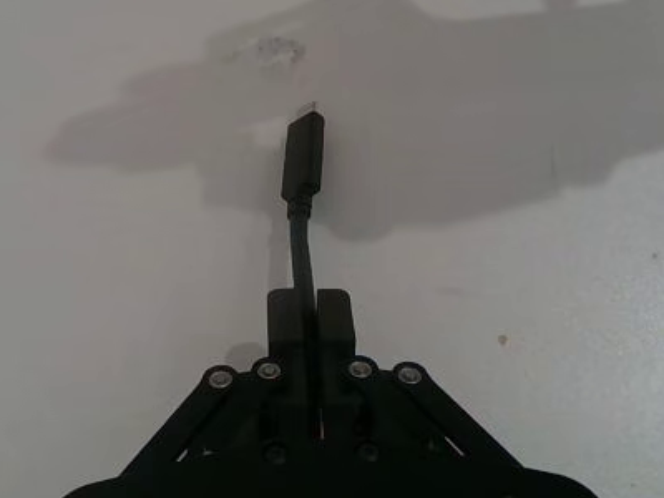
The spot at column 663, row 334 has a depth from the camera of 18.8 centimeters.
The straight-line distance between the spot at column 581, row 178 and the spot at column 656, row 45 is 7.5 centimeters.
The camera depth at the spot at column 656, row 45 is 24.7 centimeters.
The camera's distance to the spot at column 518, row 435 comes out to 17.0 centimeters.
The range from the camera to the spot at column 581, row 178 is 21.3 centimeters.
The spot at column 615, row 24 sits 25.1 centimeters from the camera.
